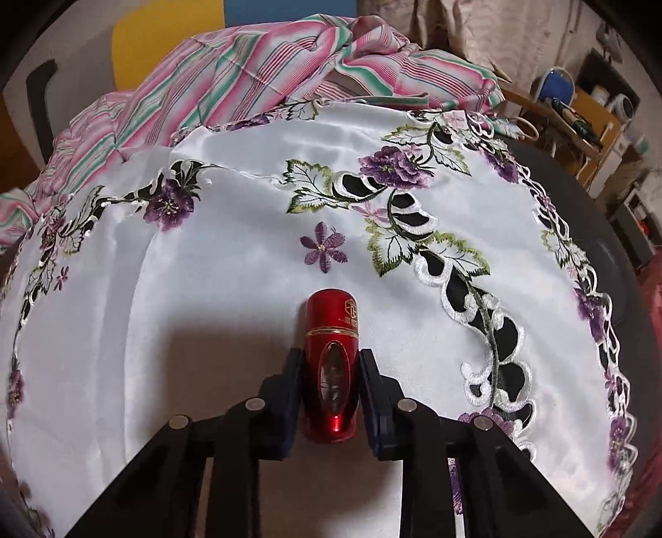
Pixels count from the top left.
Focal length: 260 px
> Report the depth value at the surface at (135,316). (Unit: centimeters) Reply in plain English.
The surface at (135,316) lies at roughly 12.8 cm from the camera.
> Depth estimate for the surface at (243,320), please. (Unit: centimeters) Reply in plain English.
Along the camera's viewing axis, the surface at (243,320) is 13.4 cm out.
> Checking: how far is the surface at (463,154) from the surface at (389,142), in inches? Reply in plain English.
The distance from the surface at (463,154) to the surface at (389,142) is 3.3 in.
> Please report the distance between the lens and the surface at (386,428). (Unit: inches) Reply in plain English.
From the viewpoint of this photo, the surface at (386,428) is 2.8 in away.
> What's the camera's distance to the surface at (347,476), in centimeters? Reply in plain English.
The camera sees the surface at (347,476) at a depth of 9.6 cm.
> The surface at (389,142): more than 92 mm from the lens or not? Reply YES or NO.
YES
